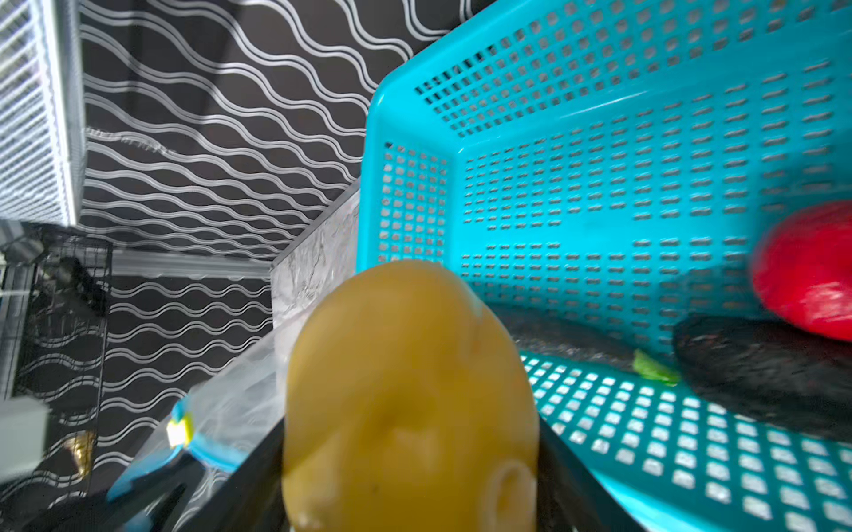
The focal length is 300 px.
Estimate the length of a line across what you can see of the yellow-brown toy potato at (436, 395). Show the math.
Actual size ≈ 6.0 cm
Endpoints: (286, 395), (533, 395)
Apparent size = 533 − 286 = 247 px
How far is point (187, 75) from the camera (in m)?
0.324
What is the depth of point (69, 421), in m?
0.487
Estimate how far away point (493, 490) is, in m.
0.063
